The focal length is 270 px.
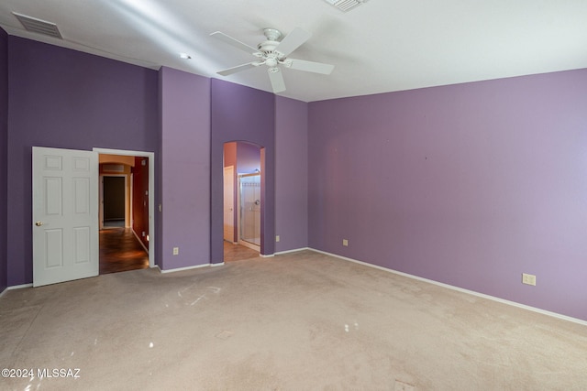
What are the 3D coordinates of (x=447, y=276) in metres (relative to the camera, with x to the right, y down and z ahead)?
(2.19, 1.16, 3.86)

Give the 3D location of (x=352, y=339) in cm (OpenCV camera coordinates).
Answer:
(54, 132, 247)

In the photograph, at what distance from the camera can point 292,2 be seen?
2.42 metres

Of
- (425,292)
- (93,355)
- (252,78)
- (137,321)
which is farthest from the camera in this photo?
(252,78)

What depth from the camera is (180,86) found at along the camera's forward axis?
172 inches

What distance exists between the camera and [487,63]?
3.14 metres

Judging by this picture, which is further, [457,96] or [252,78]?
[252,78]

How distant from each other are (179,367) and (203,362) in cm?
17

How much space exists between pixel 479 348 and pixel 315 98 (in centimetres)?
470

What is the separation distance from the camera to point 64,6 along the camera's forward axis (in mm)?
2723

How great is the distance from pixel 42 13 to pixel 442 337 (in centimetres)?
521

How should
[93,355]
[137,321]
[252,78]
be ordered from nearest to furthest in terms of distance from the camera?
[93,355] < [137,321] < [252,78]

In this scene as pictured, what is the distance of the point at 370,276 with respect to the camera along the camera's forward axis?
4.23m

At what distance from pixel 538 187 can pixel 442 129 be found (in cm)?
134

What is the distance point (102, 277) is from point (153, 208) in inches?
49.3

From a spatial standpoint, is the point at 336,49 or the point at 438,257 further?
the point at 438,257

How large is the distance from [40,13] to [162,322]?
11.5 ft

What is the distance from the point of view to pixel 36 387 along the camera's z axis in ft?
6.04

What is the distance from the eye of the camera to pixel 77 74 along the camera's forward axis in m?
3.89

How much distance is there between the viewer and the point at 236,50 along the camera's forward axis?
341 centimetres

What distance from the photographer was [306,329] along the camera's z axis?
2.64 metres

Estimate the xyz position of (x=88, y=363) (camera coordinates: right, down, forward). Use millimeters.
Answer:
(-1595, 1306, 2105)

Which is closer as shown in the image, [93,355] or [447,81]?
[93,355]
